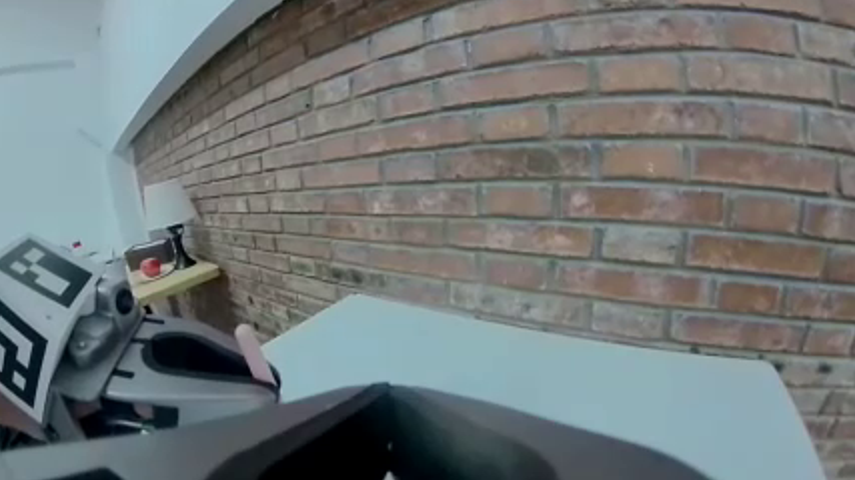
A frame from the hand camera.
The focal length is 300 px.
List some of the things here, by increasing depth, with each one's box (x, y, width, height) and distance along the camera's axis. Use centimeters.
small wooden table: [128, 260, 92, 56]; 89.7 cm
white table lamp: [144, 180, 52, 88]; 94.9 cm

